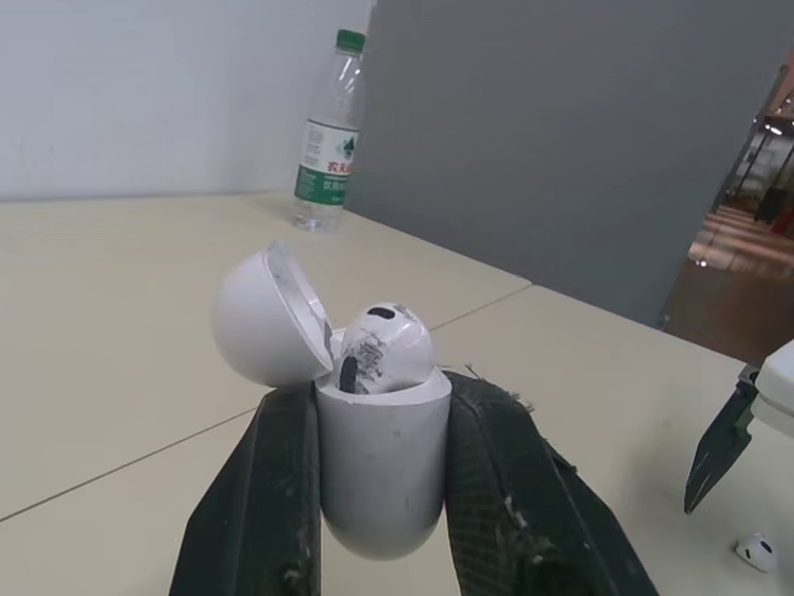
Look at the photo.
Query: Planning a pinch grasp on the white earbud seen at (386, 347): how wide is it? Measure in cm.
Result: 1.3 cm
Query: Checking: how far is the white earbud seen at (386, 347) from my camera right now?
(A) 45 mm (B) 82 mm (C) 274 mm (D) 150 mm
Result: (B)
